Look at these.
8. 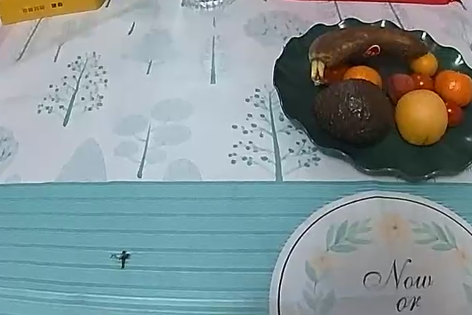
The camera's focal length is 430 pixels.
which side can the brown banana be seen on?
right

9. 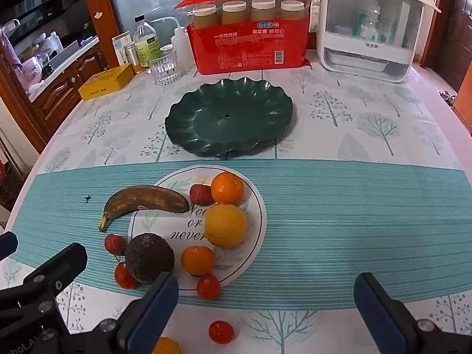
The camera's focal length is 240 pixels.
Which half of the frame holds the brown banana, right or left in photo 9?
left

